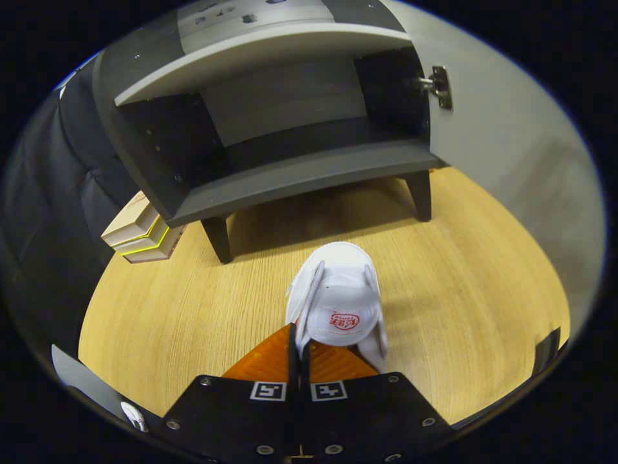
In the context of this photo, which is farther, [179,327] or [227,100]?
[227,100]

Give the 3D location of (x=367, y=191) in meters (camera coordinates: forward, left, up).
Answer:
(0.345, -0.101, 0.080)

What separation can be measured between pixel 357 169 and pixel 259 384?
0.687ft

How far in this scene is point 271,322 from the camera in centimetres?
20.5

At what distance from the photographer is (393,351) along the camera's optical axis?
0.156 meters

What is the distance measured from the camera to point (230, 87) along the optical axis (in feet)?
1.005

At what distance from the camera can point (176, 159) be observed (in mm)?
235

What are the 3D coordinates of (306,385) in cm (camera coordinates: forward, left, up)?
(6.7, 0.0, -7.5)

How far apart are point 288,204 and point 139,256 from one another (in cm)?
34.8

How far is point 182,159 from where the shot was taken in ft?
0.816

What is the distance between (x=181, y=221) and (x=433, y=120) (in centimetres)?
30.5

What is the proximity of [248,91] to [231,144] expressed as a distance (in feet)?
0.471

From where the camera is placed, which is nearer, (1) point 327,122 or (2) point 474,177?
(2) point 474,177

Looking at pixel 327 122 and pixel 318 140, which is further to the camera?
pixel 327 122

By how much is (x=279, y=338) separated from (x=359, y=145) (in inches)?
10.09

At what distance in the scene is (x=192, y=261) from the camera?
310 mm

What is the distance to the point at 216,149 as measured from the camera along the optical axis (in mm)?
364

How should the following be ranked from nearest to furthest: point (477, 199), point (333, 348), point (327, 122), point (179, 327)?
point (333, 348), point (179, 327), point (477, 199), point (327, 122)

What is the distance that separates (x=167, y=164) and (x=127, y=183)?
64.0 centimetres

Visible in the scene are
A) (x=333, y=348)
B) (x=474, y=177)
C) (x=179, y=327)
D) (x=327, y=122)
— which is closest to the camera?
(x=333, y=348)

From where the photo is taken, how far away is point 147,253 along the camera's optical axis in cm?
33.4

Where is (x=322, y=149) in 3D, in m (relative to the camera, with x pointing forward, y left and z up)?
(0.256, -0.019, 0.123)

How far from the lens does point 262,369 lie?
0.267ft
